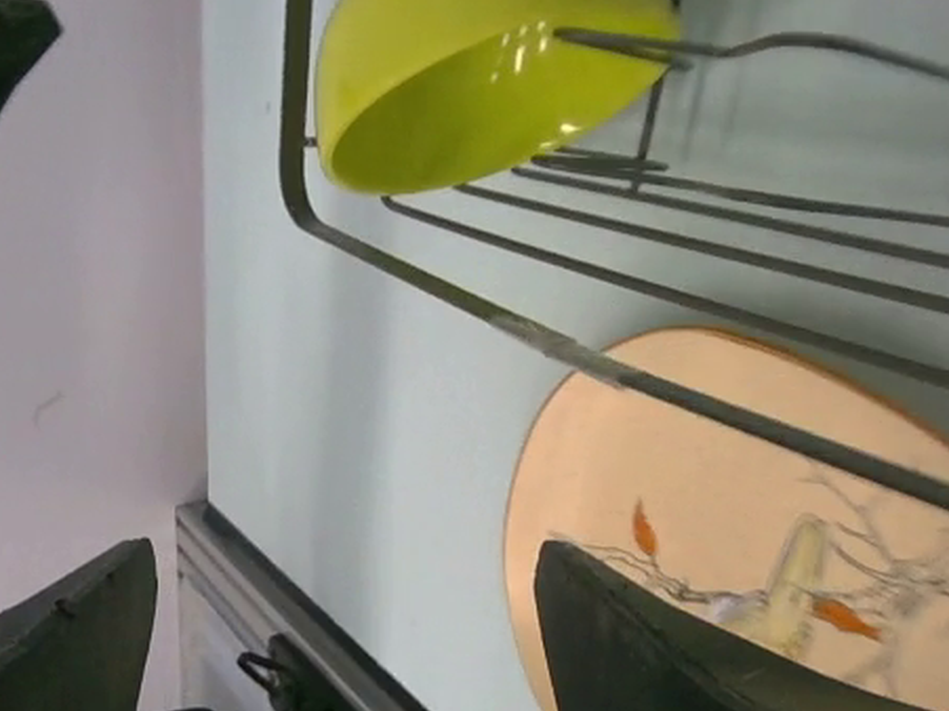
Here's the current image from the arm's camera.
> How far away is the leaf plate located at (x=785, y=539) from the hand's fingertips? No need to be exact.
7 inches
